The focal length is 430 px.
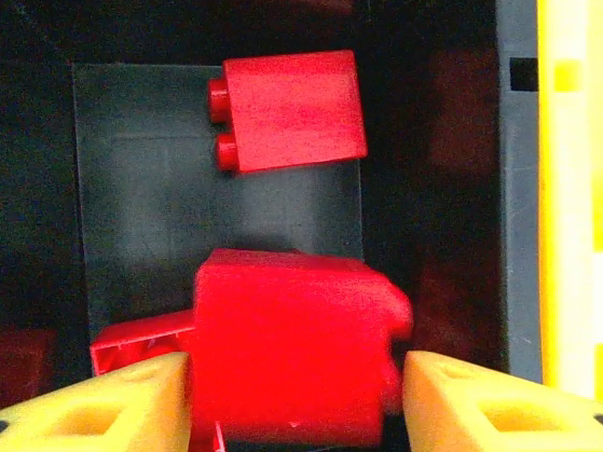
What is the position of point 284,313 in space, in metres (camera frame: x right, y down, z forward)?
(-0.003, 0.018, 0.086)

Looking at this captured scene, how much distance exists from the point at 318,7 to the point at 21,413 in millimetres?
111

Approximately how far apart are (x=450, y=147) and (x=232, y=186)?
0.075 metres

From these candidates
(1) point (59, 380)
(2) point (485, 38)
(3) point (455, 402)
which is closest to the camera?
(3) point (455, 402)

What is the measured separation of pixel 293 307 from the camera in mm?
86

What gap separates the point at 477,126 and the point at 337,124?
0.043 metres

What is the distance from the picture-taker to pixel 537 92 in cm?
8.7

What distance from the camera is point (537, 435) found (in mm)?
60

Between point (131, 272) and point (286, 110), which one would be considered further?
point (131, 272)

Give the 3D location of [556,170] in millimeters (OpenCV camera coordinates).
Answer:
(53, -11, 88)

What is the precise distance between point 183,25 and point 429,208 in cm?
8.6

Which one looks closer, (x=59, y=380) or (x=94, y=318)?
(x=59, y=380)

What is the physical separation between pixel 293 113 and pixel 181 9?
1.60 inches

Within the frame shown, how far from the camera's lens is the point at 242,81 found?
0.393ft

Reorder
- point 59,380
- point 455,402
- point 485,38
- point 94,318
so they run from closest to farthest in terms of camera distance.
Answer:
1. point 455,402
2. point 485,38
3. point 59,380
4. point 94,318

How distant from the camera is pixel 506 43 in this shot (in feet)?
0.281

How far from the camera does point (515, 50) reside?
8.6 centimetres

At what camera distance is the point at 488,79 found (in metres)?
0.089

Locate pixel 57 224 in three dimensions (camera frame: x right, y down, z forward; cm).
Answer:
(-7.4, 0.0, 12.6)

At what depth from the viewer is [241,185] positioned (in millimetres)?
149

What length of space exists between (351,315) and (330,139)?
58 mm

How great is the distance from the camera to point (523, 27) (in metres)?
0.086

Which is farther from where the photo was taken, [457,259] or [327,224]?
[327,224]
